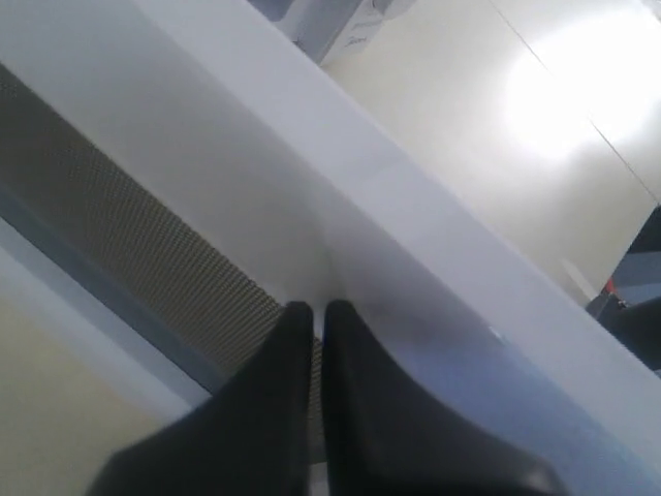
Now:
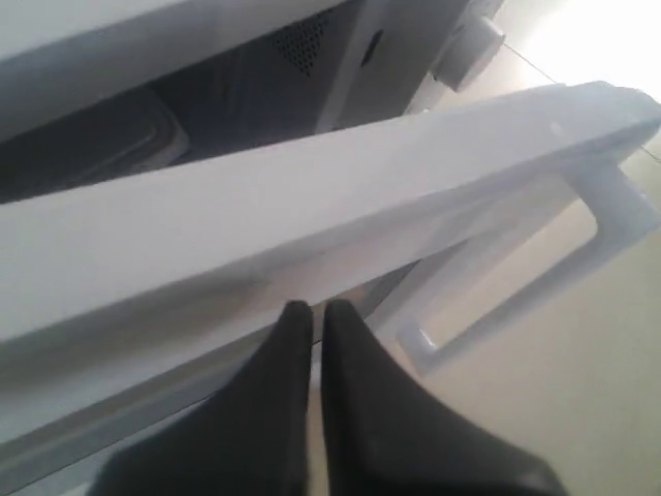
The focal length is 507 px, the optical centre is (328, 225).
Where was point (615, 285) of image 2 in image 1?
[526, 189]
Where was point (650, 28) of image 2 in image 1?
[611, 30]
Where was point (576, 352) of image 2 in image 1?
[483, 220]
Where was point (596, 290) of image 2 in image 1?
[510, 187]
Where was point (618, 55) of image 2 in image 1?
[577, 39]
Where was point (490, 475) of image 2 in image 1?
on the gripper
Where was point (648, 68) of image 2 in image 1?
[600, 57]
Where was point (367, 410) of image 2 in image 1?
on the gripper
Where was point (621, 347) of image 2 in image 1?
[518, 228]
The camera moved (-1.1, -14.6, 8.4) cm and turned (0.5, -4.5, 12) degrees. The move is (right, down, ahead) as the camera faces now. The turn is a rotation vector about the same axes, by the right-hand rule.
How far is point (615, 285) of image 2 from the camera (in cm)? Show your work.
Match in image 1: (526, 189)
Lens distortion: small
With the camera's turn undone = (526, 189) rotated by (-0.5, 4.5, -12) degrees = (561, 146)
Parallax in y = 146 - 285 = -139 px
Pixels from centre = 146 - 225 = -79 px
Depth = (focal length · move down - pixels from centre · move ahead) / parallax = (507 · (-14.6) - (-79) · 8.4) / (-139) = (-7402.2 - (-663.6)) / (-139) = -6738.6 / (-139) = 48.5 cm
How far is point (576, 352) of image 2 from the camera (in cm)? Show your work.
Match in image 1: (483, 220)
Lens distortion: small
With the camera's turn undone = (483, 220) rotated by (-0.5, 4.5, -12) degrees = (523, 187)
Parallax in y = 187 - 352 = -165 px
Pixels from centre = 187 - 225 = -38 px
Depth = (focal length · move down - pixels from centre · move ahead) / parallax = (507 · (-14.6) - (-38) · 8.4) / (-165) = (-7402.2 - (-319.2)) / (-165) = -7083 / (-165) = 42.9 cm
